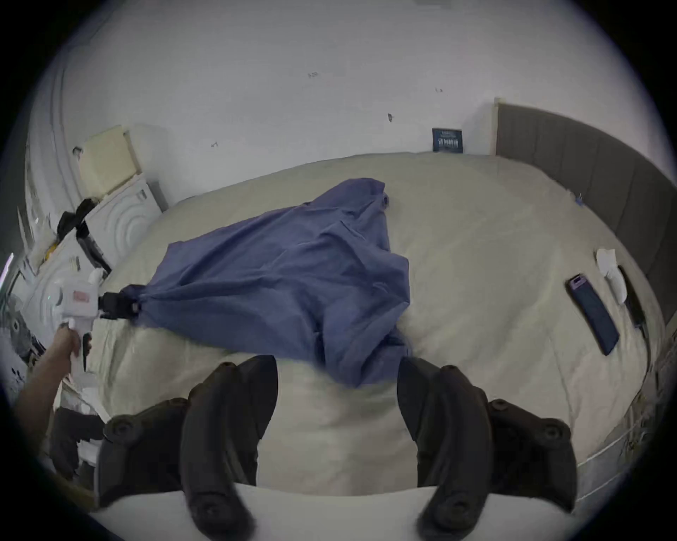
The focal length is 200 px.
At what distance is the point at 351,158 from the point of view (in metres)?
0.851

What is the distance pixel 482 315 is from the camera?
0.642 ft

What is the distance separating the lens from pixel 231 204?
63.5 cm

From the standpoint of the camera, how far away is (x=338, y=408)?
0.160 meters

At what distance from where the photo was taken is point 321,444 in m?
0.137

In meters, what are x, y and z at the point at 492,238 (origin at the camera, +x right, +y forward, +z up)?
(0.270, 0.281, 0.057)

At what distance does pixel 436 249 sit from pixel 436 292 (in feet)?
0.289

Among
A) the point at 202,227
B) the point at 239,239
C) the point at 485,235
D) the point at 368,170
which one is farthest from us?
the point at 368,170

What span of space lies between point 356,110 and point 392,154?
294mm

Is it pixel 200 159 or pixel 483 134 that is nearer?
pixel 483 134

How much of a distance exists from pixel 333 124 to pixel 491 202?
82.5 centimetres

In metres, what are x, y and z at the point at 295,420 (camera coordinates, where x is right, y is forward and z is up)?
(-0.041, 0.156, -0.144)

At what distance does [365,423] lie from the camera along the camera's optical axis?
0.146 metres

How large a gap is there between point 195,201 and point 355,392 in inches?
47.00

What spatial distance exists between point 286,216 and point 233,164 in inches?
35.40

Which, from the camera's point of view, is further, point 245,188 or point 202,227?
point 245,188

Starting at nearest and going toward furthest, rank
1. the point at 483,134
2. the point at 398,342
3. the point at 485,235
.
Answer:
the point at 398,342 < the point at 485,235 < the point at 483,134

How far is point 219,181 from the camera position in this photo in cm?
102.7

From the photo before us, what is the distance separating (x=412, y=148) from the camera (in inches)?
34.57

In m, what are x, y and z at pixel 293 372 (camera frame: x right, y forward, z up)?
(-0.048, 0.192, -0.109)

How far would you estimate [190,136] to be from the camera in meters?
0.807

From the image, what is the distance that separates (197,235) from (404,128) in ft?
3.356

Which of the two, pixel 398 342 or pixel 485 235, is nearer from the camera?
pixel 398 342
